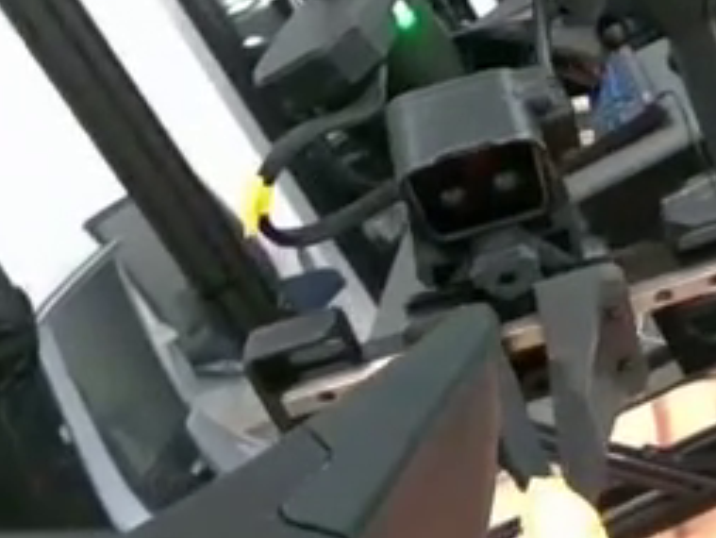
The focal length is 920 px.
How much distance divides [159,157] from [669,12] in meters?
0.359

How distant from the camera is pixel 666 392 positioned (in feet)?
2.786

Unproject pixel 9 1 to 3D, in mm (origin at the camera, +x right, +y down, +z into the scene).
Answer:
(-215, -172, 638)

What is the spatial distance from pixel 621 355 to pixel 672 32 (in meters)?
0.371

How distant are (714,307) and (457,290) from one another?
0.316ft

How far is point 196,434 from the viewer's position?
79.39 inches

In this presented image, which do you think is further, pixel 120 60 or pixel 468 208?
pixel 120 60

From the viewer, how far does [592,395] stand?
27.7 centimetres

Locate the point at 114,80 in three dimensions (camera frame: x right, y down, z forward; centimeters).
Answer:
(-15.5, -12.6, 65.2)

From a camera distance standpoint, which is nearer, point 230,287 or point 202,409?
point 230,287

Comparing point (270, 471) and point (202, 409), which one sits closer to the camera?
point (270, 471)

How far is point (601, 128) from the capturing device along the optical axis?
44.88 inches

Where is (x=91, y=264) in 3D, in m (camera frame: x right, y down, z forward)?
(-0.486, -0.014, 1.923)

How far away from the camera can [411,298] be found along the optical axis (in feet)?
1.051

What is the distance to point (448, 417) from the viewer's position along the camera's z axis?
0.081 m

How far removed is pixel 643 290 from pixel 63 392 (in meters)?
1.556

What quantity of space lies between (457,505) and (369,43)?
0.279 meters

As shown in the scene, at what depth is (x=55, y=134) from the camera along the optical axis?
3065 millimetres

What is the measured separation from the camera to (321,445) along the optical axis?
2.95 inches

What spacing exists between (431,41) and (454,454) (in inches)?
12.02

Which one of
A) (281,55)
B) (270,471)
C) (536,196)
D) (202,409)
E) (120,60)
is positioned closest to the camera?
(270,471)

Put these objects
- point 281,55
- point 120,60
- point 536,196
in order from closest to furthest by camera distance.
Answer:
point 536,196, point 281,55, point 120,60

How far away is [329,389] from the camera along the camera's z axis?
0.330 m
